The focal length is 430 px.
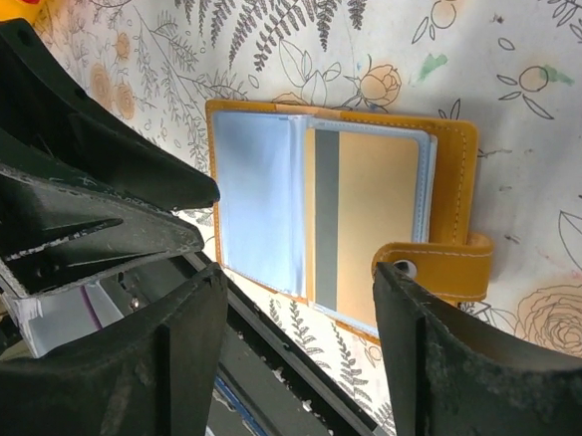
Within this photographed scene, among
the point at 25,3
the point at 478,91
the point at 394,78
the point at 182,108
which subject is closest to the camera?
the point at 478,91

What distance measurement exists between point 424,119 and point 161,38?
7.53 inches

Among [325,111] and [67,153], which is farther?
[67,153]

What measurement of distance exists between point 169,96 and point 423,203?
0.632 ft

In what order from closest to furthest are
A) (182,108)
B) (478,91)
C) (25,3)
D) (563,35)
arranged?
1. (563,35)
2. (478,91)
3. (182,108)
4. (25,3)

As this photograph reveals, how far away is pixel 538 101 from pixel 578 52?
0.055ft

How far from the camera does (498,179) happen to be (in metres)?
0.149

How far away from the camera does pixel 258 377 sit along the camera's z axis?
290 mm

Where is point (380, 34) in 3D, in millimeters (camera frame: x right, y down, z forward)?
(35, -72, 168)

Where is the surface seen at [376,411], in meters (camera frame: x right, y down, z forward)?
(0.044, 0.100, 0.220)

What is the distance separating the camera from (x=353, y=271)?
0.191 meters

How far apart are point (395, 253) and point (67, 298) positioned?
0.541 m

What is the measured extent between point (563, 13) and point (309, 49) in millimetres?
102

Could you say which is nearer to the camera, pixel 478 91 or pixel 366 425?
pixel 478 91

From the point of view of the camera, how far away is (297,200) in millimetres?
208

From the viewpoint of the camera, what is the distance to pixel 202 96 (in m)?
0.257

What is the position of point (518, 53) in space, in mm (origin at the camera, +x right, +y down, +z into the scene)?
(73, -53, 135)

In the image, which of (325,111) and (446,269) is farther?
(325,111)

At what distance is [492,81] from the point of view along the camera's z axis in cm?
14.3

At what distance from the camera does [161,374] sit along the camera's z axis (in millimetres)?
84

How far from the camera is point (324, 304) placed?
0.209 m

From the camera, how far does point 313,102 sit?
0.654ft

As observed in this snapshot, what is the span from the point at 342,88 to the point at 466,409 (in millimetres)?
148
